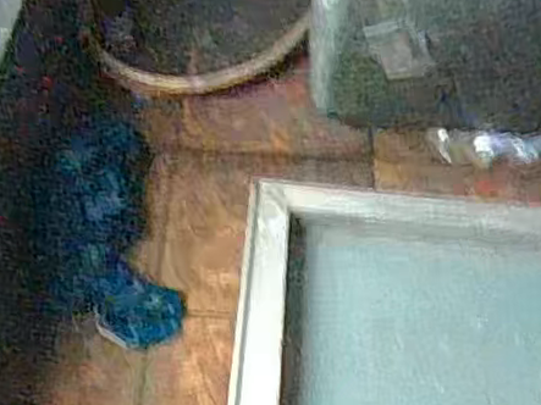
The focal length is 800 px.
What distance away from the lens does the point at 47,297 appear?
0.651 meters

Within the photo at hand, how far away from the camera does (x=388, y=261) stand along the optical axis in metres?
0.719

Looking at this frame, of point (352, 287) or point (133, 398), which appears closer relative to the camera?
point (133, 398)

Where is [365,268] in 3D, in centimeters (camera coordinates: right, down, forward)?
(8.4, 5.9, 70.7)

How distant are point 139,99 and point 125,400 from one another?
358 mm

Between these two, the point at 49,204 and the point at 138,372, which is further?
the point at 49,204

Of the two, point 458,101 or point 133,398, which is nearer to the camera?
point 133,398

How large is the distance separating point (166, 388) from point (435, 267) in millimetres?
263

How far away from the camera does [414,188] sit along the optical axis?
802 millimetres

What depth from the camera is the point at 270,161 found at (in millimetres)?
833

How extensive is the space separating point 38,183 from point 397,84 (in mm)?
355

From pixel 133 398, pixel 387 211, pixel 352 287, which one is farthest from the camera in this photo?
pixel 387 211

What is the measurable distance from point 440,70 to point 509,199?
5.75 inches

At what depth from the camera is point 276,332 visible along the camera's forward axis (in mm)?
624

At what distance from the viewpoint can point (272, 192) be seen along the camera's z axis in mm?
752

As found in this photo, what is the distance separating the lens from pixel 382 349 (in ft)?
2.122

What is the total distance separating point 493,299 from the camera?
706 mm

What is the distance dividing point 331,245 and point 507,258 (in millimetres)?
166

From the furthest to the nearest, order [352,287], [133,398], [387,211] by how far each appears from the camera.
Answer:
[387,211] → [352,287] → [133,398]

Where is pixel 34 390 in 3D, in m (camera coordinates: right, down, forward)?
(-0.178, 0.143, 0.605)

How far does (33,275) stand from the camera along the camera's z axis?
0.660 m

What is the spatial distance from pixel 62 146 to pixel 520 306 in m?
0.454

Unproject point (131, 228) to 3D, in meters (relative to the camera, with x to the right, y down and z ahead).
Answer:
(-0.128, 0.024, 0.741)
